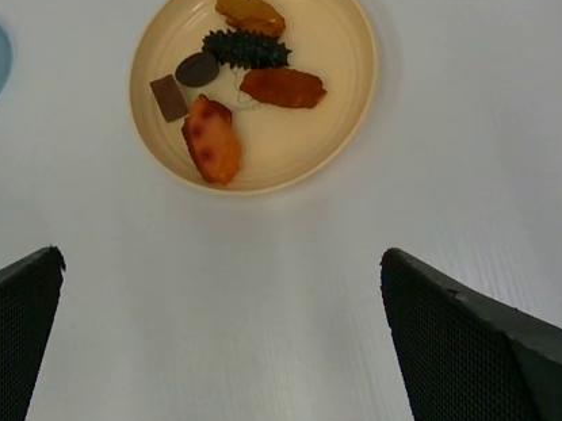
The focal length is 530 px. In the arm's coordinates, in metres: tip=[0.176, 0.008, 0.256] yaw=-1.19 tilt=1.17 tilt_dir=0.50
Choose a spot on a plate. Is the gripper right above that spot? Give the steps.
Plate: pixel (289, 144)
Going straight down, the gripper lands at: (314, 302)
Offset right in the image ~ -0.015 m
Offset up in the image ~ 0.120 m
Image right, in the arm's axes = (cos(yaw), sin(yaw)) = (cos(-1.19), sin(-1.19)) = (0.372, -0.928)
Image up, in the arm's axes = (-sin(yaw), cos(yaw)) = (0.928, 0.372)
Move = offset right * image right + offset up * image up = -0.015 * (0.372, -0.928) + 0.120 * (0.928, 0.372) = (0.106, 0.059) m
New position = tip + move = (0.176, 0.008) + (0.106, 0.059) = (0.282, 0.067) m
Length of the move = sqrt(0.106**2 + 0.059**2) = 0.121 m
Lined up (within 0.02 m)? 0.121 >= 0.02, so no
